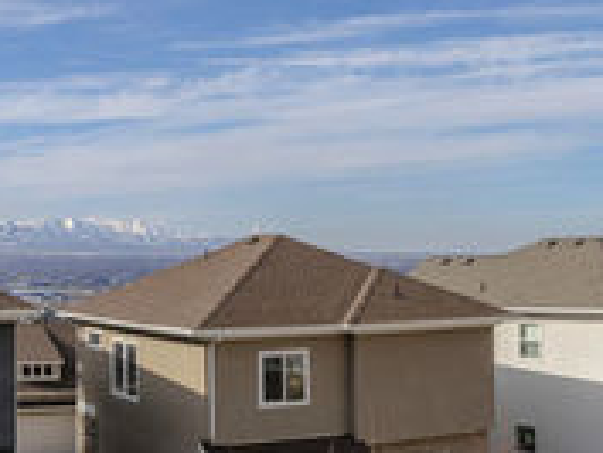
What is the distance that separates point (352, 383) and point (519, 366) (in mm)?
10899

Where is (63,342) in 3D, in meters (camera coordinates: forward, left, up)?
(40.93, 8.34, -4.14)

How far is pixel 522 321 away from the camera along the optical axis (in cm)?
3533

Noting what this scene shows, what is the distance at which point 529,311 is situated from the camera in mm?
34897

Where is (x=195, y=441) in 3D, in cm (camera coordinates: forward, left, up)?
(2361, 212, -430)

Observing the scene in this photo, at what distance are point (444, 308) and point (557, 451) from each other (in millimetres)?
9149

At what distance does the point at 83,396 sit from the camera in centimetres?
2776

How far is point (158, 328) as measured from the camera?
24.5m

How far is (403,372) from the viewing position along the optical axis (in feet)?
86.4

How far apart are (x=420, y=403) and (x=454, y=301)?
252 cm

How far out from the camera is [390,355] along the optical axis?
26.1 metres

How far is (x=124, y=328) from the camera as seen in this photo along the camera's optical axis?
25.8m

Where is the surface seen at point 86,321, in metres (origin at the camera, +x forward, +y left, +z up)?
(27.20, 4.97, -2.25)

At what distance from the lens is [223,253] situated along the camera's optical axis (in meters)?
28.6

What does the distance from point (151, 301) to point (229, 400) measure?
373cm

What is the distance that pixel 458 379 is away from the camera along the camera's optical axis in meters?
27.5
